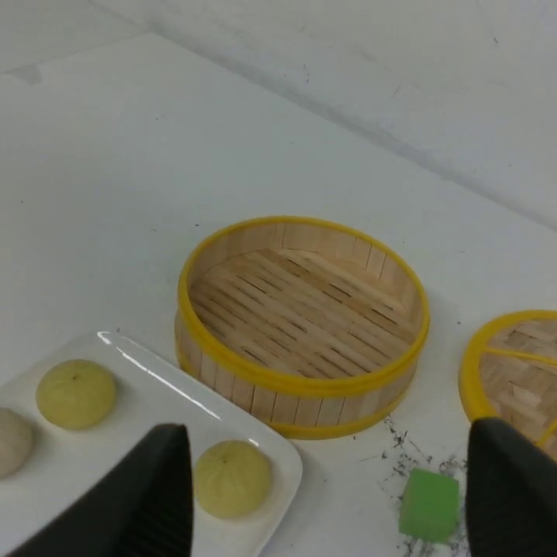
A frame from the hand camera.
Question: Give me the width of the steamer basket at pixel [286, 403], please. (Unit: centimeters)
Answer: 22.6 centimeters or so.

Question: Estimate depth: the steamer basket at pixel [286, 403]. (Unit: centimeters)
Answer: The depth is 54.6 centimeters.

